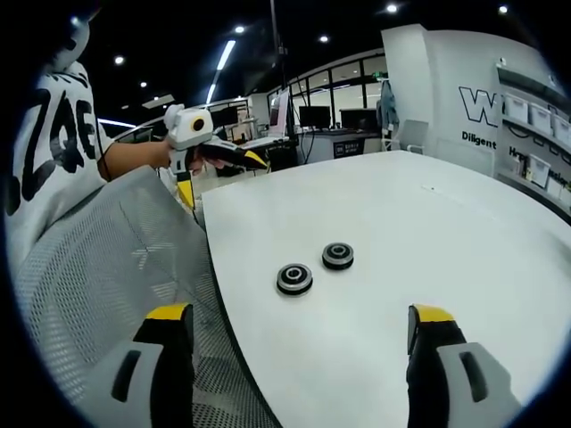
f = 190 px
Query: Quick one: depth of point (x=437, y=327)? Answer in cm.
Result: 6.1
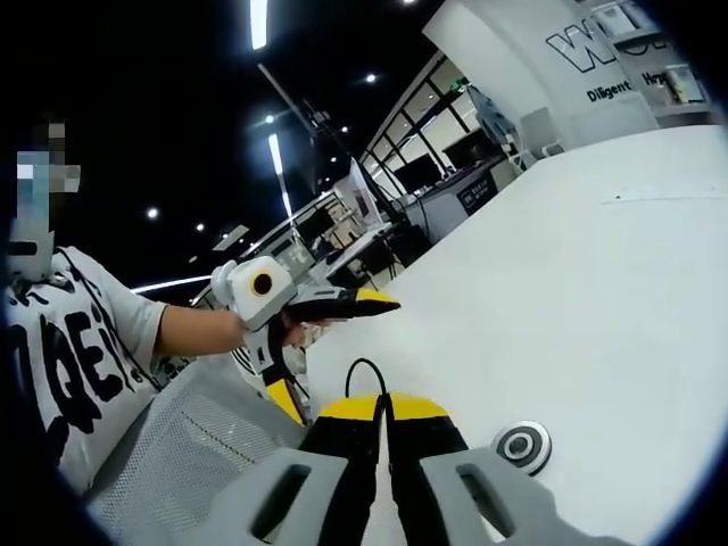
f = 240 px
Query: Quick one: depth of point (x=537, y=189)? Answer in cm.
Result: 52.4
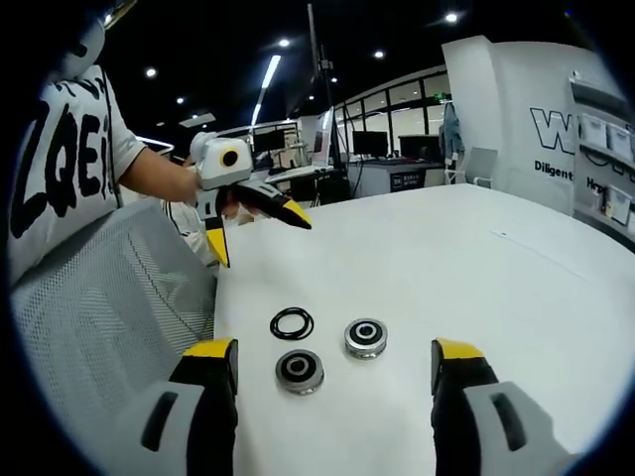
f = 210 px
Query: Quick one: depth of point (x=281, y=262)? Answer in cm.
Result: 37.6
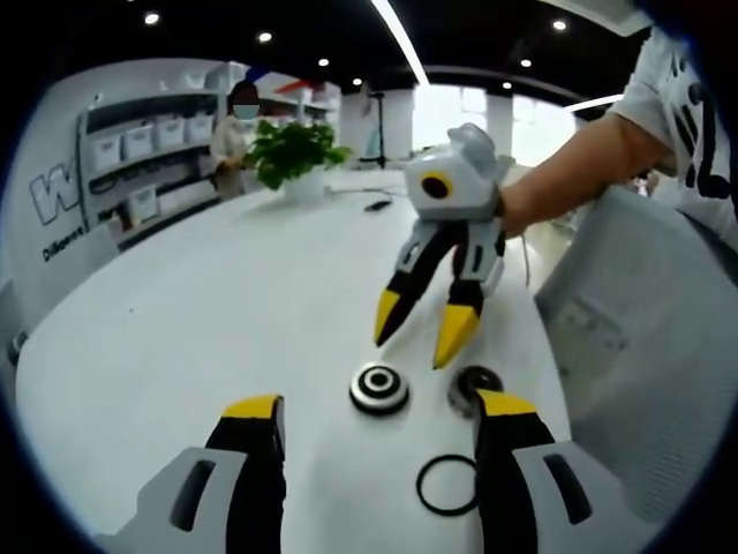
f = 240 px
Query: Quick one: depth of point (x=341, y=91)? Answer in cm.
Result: 391.4
